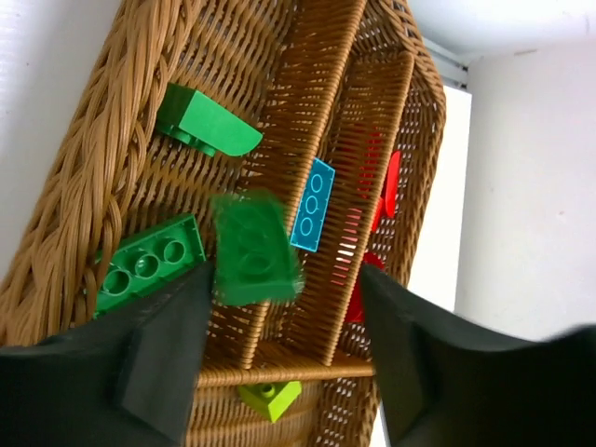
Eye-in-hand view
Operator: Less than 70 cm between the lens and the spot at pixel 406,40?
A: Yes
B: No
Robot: A
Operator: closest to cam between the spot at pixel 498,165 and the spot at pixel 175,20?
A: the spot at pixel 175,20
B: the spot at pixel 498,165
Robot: A
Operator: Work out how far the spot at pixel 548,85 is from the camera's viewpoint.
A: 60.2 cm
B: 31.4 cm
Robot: A
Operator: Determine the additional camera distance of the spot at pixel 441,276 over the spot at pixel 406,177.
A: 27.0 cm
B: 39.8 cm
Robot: A
